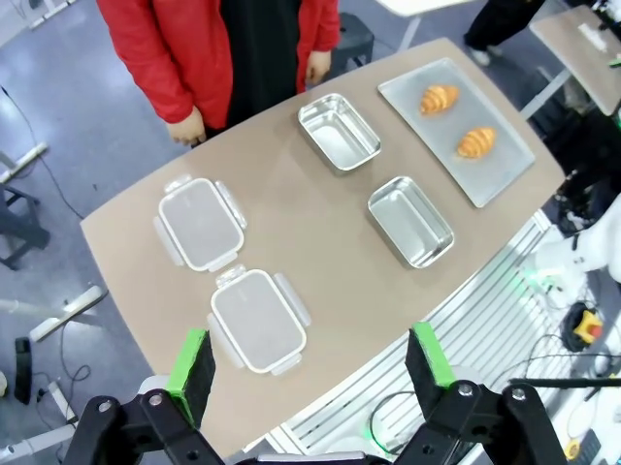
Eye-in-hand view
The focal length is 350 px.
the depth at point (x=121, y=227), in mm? 687 millimetres
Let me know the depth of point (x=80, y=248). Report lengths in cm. 149.0 centimetres
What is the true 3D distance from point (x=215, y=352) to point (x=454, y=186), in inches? 25.9 inches
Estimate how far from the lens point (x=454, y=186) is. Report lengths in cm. 80.2 centimetres
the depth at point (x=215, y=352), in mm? 642 millimetres
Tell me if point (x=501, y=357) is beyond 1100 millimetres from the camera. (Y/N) N
